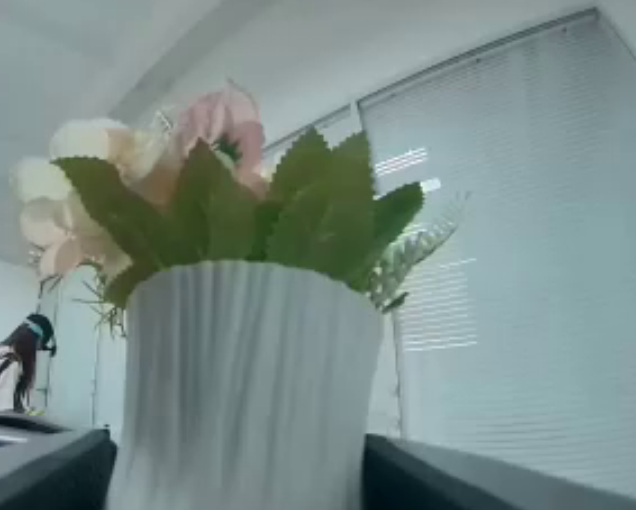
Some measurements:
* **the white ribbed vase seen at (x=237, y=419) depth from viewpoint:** 6.1 cm
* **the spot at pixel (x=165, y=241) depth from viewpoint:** 8.1 cm
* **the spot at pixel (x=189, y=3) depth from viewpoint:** 180.4 cm
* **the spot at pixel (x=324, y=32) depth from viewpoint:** 176.9 cm
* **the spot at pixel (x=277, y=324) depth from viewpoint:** 6.8 cm
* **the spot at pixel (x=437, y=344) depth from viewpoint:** 111.5 cm
